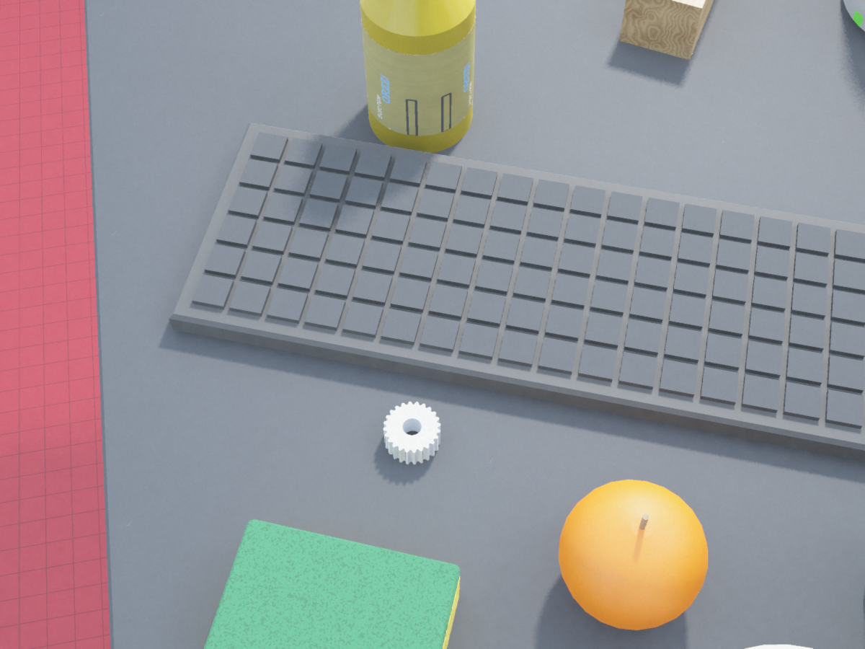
measured distance the gear at (409, 422) to the spot at (576, 582) (cm): 12
the gear at (409, 422) z-depth (cm): 55
farther object (the spot at (279, 24) | the spot at (211, 539)): spot at (279, 24)
the spot at (576, 582) vs the spot at (11, 508) farther: spot at (11, 508)
range to the spot at (605, 450) (cm): 55
